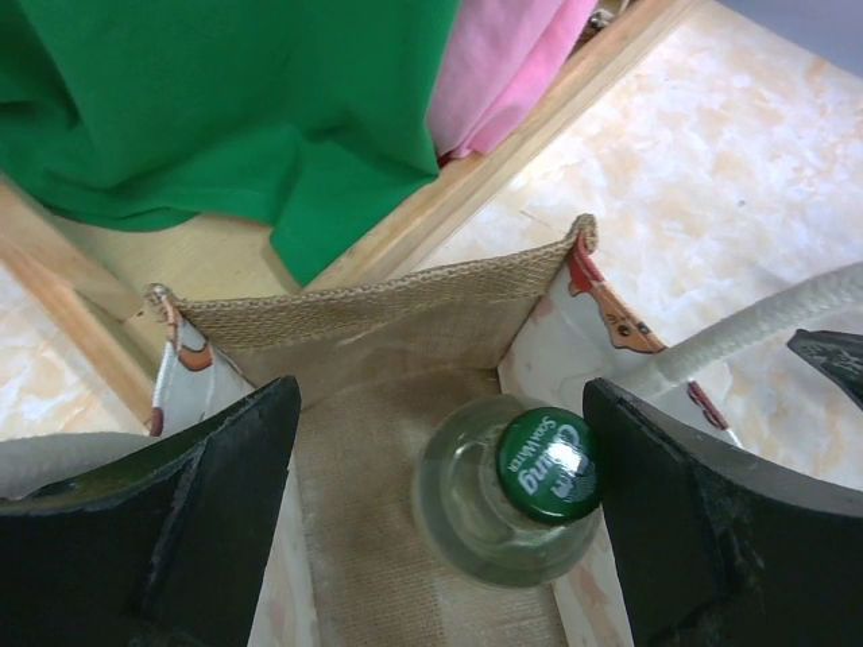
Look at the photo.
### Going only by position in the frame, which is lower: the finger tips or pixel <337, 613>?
pixel <337, 613>

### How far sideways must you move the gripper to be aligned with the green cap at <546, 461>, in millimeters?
24 mm right

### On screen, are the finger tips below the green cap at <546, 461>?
no

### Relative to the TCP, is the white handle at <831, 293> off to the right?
yes

